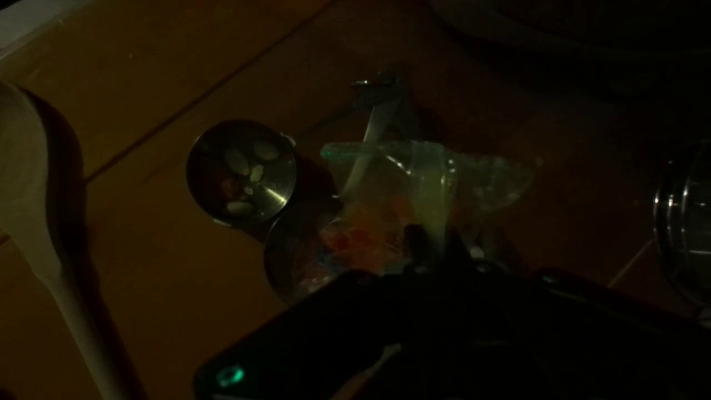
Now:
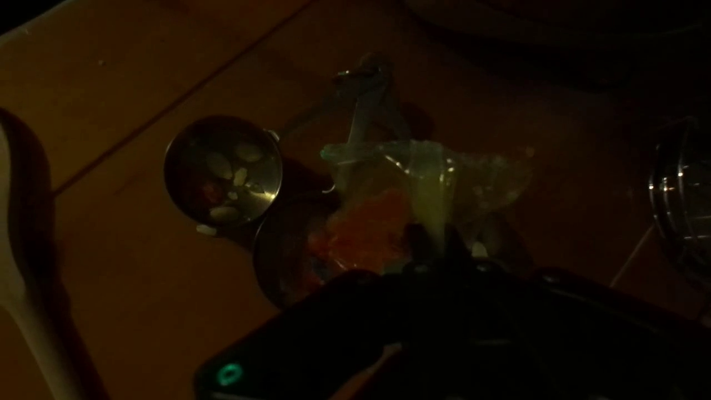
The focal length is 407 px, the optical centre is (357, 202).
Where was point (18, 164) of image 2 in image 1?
[54, 151]
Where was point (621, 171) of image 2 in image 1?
[629, 184]
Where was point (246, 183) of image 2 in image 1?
[262, 180]
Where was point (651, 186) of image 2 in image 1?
[656, 200]
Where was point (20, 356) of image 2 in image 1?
[56, 324]
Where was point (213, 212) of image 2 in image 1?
[230, 206]
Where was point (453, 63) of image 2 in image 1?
[472, 67]
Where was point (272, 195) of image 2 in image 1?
[286, 193]
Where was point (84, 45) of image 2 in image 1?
[115, 38]
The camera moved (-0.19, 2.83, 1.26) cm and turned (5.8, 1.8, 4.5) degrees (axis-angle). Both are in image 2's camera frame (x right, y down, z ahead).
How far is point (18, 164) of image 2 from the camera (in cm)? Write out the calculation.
Same point in image 1: (54, 151)
Lens distortion: small
With the camera's turn undone = (54, 151) rotated by (-5.8, -1.8, -4.5) degrees = (34, 217)
Parallax in y = 217 - 164 = 53 px
Pixels from centre = 217 - 202 = 15 px
Depth = (focal length × move down - pixels from centre × move ahead) / parallax = (407 × 2.83 - 15 × 1.26) / 53 = (1151.81 - 18.9) / 53 = 1132.91 / 53 = 21.4 cm
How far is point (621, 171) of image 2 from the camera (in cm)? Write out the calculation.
Same point in image 1: (629, 184)
Lens distortion: small
With the camera's turn undone = (629, 184) rotated by (-5.8, -1.8, -4.5) degrees = (610, 205)
Parallax in y = 205 - 171 = 34 px
Pixels from centre = 205 - 202 = 3 px
Depth = (focal length × move down - pixels from centre × move ahead) / parallax = (407 × 2.83 - 3 × 1.26) / 34 = (1151.81 - 3.78) / 34 = 1148.03 / 34 = 33.8 cm
